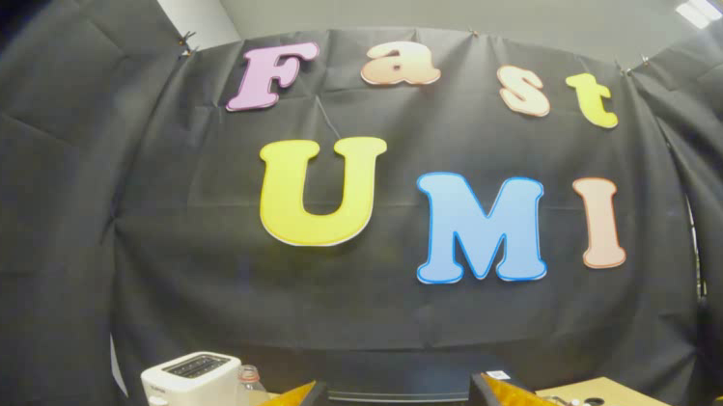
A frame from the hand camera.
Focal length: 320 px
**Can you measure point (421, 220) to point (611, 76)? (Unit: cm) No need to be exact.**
125 cm

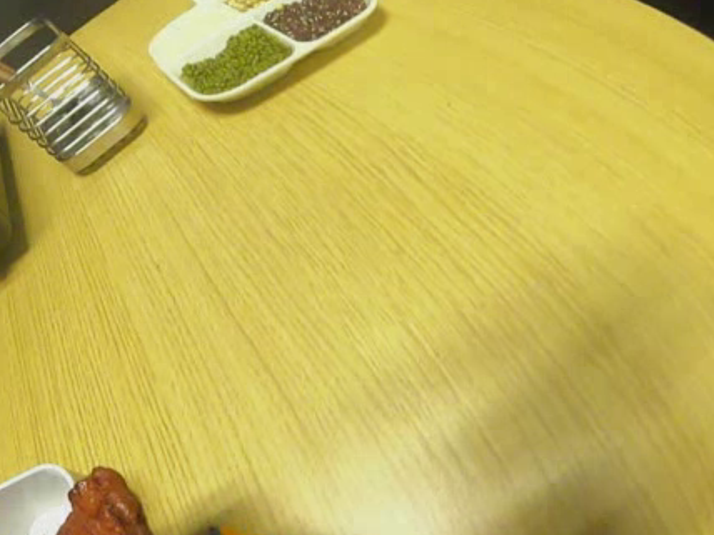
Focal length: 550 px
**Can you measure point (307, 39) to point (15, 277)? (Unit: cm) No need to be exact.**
27 cm

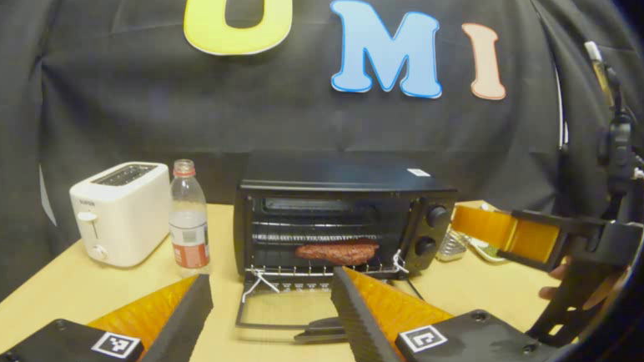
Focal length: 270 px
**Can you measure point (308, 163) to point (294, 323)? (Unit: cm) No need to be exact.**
31 cm

